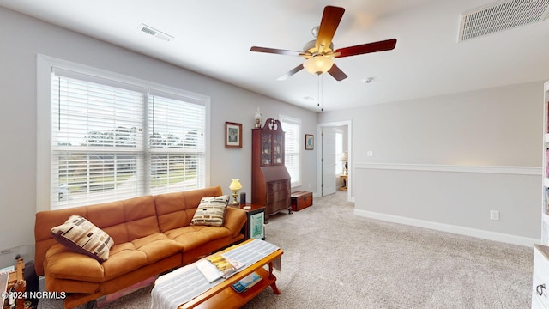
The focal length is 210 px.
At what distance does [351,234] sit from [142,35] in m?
3.90

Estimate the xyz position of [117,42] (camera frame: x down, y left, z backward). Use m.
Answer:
(-1.30, 1.83, -2.42)

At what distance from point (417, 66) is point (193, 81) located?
3.29m

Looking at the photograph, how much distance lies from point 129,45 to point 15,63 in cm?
98

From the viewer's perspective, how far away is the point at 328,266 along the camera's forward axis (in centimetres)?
244

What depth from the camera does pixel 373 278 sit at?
2209 millimetres

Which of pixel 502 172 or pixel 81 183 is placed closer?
pixel 81 183

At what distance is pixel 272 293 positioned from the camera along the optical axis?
6.43 ft

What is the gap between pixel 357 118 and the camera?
5.45 m

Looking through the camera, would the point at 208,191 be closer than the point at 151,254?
No

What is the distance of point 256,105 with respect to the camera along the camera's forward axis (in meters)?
4.31

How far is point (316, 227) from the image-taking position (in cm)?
368

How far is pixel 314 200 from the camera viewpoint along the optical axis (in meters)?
5.79

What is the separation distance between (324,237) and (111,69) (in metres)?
3.65

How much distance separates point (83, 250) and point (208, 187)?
170 centimetres

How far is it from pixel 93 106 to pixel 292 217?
11.8ft

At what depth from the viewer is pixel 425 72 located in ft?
10.3

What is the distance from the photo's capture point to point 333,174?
267 inches

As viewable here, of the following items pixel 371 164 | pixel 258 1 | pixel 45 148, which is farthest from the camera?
pixel 371 164

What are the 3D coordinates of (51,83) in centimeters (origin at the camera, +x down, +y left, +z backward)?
(-71, 223, -209)

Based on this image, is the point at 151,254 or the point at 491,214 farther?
the point at 491,214

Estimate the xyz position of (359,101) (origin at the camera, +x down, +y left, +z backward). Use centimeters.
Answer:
(-124, -201, -490)

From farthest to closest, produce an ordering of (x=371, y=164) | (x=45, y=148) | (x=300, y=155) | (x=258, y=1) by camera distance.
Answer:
(x=300, y=155), (x=371, y=164), (x=45, y=148), (x=258, y=1)
